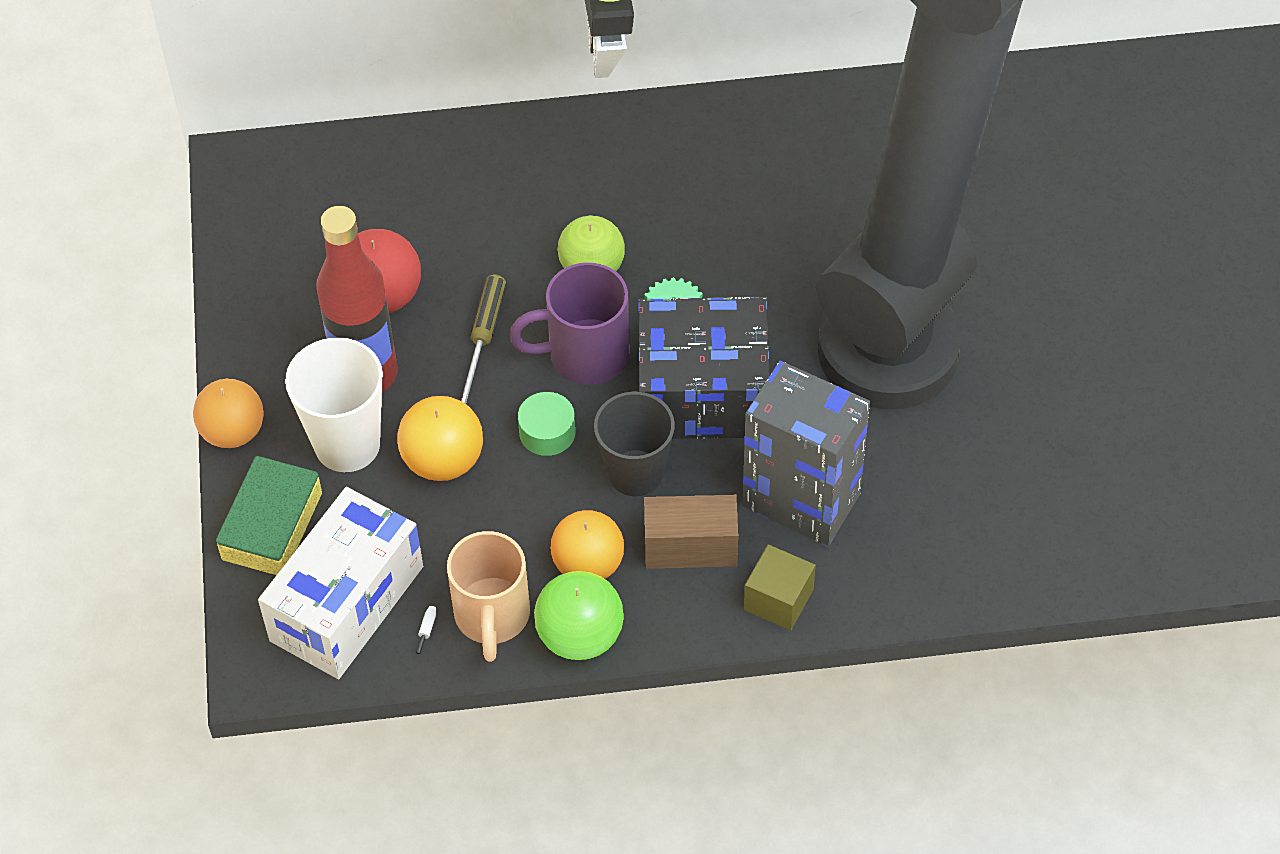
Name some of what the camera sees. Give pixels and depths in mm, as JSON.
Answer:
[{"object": "cup", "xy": [634, 441], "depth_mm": 2385}, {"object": "plug", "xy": [426, 626], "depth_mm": 2291}]

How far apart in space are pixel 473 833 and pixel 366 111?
918 millimetres

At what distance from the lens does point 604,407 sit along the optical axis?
2.330 meters

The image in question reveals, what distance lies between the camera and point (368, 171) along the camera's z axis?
2.583 m

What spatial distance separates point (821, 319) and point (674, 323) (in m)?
0.150

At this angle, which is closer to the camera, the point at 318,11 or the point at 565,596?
the point at 565,596

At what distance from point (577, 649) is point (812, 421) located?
280mm

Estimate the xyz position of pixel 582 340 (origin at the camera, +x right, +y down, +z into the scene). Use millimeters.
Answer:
(-52, -79, 2380)

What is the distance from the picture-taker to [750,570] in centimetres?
232.8

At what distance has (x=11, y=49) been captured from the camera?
3.786 metres

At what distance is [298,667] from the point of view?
89.84 inches

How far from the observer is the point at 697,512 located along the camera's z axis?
2.300m

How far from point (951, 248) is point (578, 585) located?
0.450 metres

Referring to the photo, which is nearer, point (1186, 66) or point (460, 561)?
point (460, 561)

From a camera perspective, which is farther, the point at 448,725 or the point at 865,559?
the point at 448,725

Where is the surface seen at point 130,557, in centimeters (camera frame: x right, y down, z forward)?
(-64.7, 16.6, 331.7)

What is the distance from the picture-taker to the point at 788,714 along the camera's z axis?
125.28 inches

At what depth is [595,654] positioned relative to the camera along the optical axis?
2251mm
